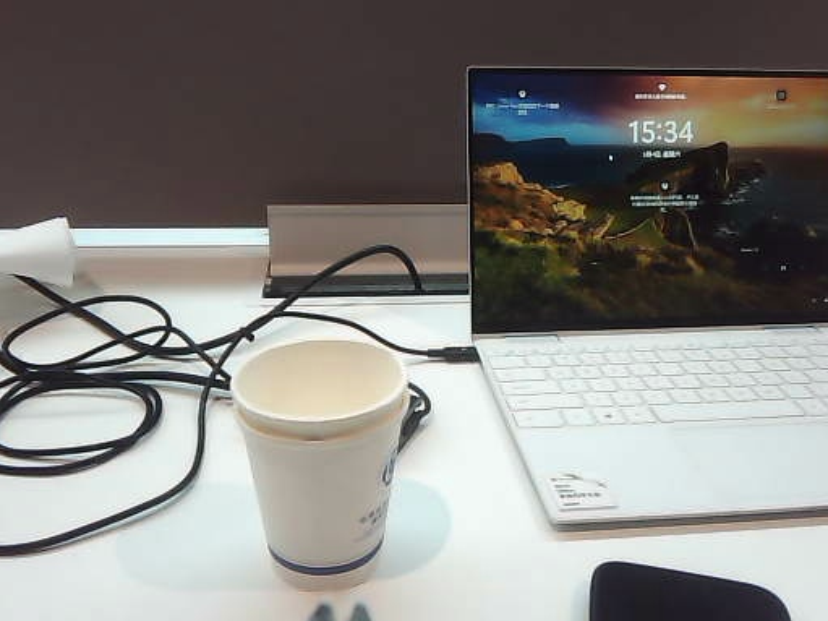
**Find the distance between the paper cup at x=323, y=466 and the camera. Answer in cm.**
28.7 centimetres

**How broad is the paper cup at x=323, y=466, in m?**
0.064 metres

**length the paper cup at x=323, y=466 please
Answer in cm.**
10.4 centimetres

